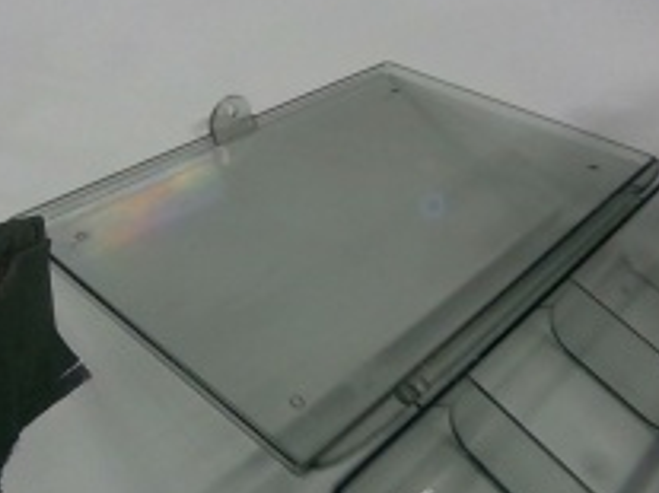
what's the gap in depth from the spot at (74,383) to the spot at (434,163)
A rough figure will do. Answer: about 102 millimetres
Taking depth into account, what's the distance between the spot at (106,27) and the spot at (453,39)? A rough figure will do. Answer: about 172 millimetres
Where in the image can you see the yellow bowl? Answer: not found
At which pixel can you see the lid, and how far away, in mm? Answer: (358,230), 246 millimetres
